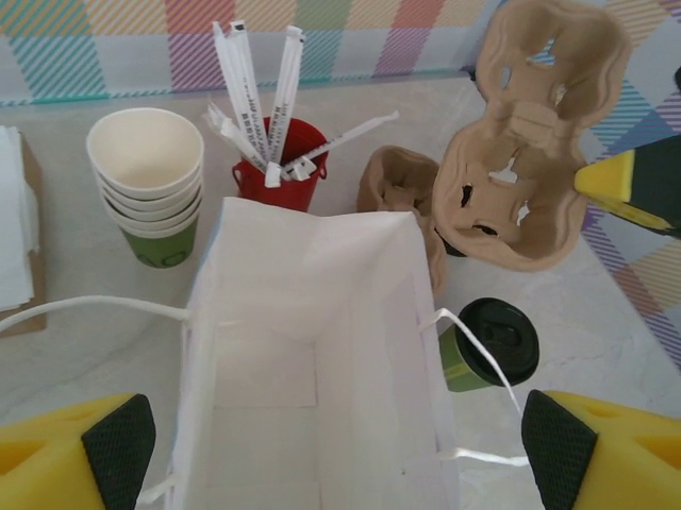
**Question:** From which side should air be blown at the loose-looking round black lid near (502,328) to move it away from the photo's middle, left or right?
**Answer:** Left.

**Question:** If a divider were set up midway between the red cup near (294,193) and the loose-looking round black lid near (502,328), which compartment would the loose-looking round black lid near (502,328) end up in, from the camera's view: left or right?
**Answer:** Right.

